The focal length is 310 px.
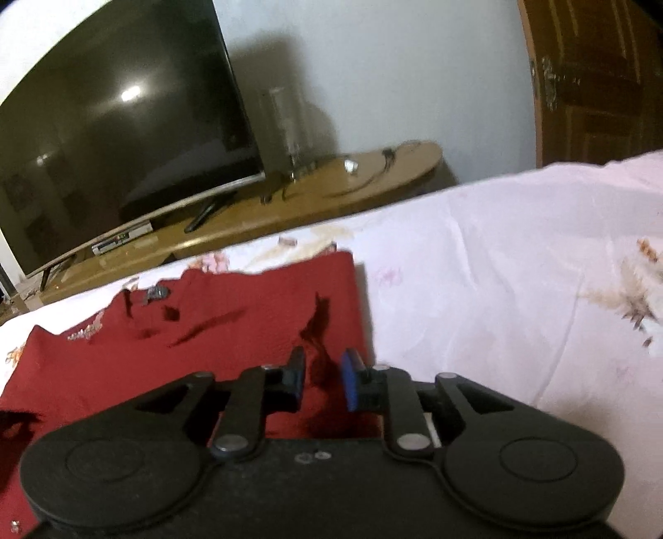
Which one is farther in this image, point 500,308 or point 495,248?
point 495,248

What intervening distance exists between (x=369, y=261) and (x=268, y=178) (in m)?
0.726

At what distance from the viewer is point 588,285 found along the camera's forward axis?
180mm

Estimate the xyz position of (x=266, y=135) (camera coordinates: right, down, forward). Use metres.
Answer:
(-0.170, -0.425, 0.831)

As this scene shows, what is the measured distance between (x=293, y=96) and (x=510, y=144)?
0.798 metres

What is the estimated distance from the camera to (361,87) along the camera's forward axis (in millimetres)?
845

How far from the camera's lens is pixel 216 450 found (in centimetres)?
5.3

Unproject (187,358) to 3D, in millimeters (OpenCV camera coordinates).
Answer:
(-107, 60, 220)

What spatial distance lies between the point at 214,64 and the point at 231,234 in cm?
43.2

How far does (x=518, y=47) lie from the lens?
70.1 cm

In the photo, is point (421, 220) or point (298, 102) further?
point (298, 102)

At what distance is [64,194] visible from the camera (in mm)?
714

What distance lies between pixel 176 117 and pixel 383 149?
0.631 metres

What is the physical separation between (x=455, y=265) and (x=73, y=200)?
1.074 m

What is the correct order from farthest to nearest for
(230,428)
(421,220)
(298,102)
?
(298,102) → (421,220) → (230,428)

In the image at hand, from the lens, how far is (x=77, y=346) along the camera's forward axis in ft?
0.906

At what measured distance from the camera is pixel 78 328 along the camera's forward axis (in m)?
0.314

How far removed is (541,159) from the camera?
82.8 cm

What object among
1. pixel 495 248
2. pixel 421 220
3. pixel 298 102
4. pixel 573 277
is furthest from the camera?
pixel 298 102

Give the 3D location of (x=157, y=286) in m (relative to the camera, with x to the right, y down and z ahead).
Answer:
(-0.198, 0.007, 0.331)

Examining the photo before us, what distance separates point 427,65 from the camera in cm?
78.8

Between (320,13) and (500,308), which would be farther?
(320,13)

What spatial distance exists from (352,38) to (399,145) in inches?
15.48
